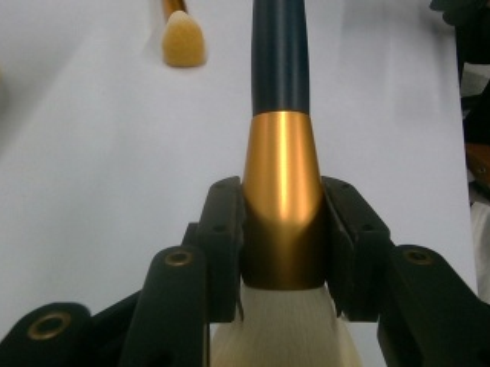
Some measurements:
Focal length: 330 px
End to end, the copper ferrule seen at (282, 256) spans about 42 millimetres.
The width across the copper ferrule seen at (282, 256) works out to 18 millimetres.
The dark tapered handle has a depth from the camera of 80 millimetres.
